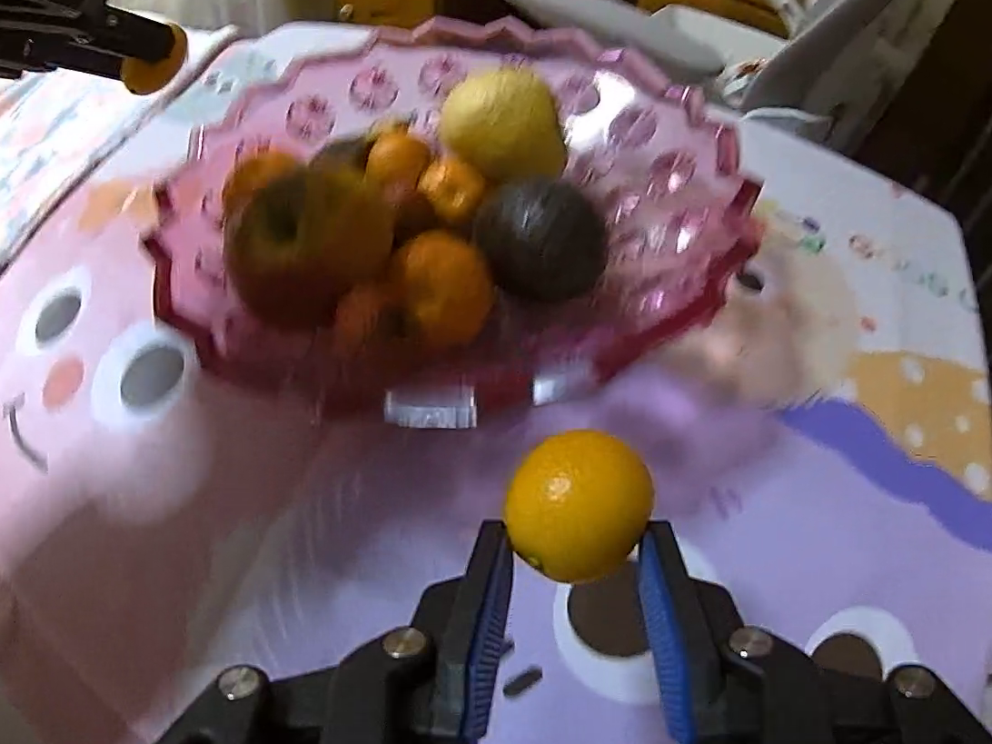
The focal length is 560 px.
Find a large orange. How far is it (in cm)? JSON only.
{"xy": [438, 272], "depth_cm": 19.5}
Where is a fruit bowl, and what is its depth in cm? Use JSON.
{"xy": [655, 162], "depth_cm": 27.0}
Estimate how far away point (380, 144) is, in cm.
25.9
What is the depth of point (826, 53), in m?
0.434
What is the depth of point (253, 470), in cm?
20.4
